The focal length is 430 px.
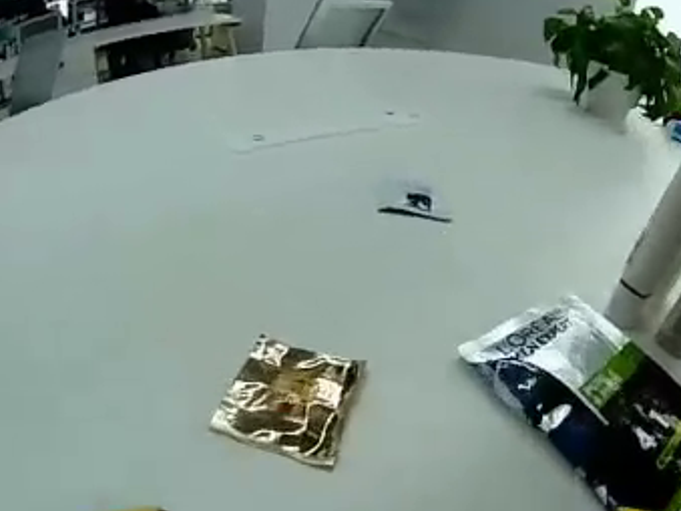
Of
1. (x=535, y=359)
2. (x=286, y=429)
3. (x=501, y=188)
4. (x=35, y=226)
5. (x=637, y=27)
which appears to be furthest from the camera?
(x=637, y=27)

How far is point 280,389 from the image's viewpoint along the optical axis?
0.685 ft

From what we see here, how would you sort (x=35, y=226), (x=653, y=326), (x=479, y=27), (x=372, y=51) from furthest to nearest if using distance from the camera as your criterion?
1. (x=479, y=27)
2. (x=372, y=51)
3. (x=35, y=226)
4. (x=653, y=326)

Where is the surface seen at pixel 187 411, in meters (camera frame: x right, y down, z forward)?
(-0.079, 0.075, 0.195)

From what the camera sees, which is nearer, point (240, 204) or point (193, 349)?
point (193, 349)

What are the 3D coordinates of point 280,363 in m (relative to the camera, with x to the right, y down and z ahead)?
(-0.033, 0.057, 0.223)

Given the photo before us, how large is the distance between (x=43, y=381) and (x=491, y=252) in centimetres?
32.8

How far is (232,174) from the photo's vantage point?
0.40 metres

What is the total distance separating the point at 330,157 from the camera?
1.443 ft

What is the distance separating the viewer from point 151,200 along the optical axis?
1.194 feet

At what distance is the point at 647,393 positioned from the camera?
0.20 metres

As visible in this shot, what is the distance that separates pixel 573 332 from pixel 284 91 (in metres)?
0.58

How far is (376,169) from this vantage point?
1.387ft

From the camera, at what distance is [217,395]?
204mm

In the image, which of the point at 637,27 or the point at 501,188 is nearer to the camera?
the point at 501,188

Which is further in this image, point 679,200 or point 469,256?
point 469,256

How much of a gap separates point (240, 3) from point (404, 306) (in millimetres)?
3085

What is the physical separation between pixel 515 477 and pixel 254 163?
367 millimetres

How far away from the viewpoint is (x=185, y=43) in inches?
112.94

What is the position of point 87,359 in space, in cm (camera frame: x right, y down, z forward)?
(-15.4, 5.5, 21.7)

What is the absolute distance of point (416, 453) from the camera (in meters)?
0.18

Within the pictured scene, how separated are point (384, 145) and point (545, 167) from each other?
204 mm

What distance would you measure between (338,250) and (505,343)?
135 mm
